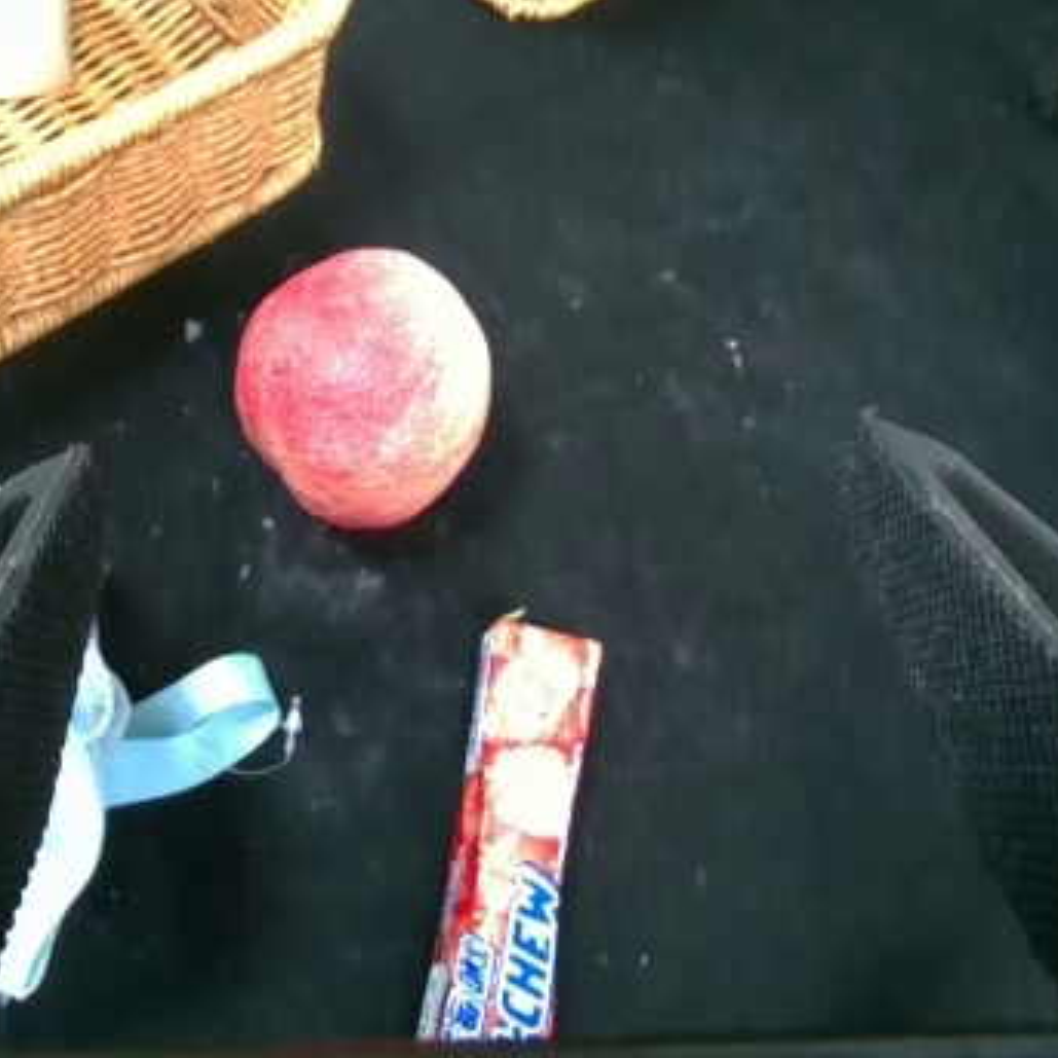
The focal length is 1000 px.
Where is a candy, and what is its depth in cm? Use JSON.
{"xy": [510, 843], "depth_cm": 24.3}
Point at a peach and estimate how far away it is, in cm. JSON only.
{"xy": [362, 387], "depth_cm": 23.3}
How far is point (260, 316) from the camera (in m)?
0.25
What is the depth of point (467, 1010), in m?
0.23
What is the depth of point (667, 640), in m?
0.29
